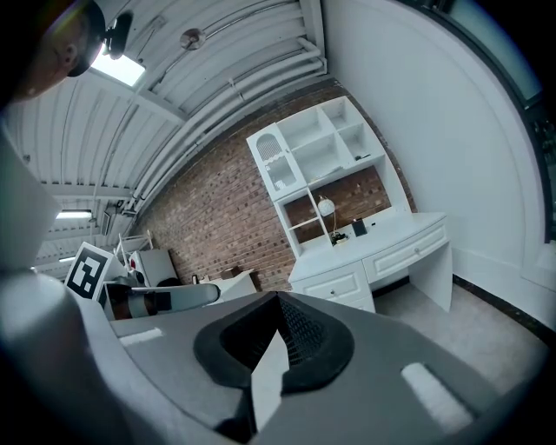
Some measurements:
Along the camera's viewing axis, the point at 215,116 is 1.21 m out.
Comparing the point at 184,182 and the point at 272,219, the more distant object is the point at 184,182.
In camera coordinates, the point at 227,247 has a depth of 1.55 m.
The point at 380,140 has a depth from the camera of 1.03 m.
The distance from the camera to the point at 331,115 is 1.04 m.
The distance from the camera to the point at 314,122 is 1.08 m.
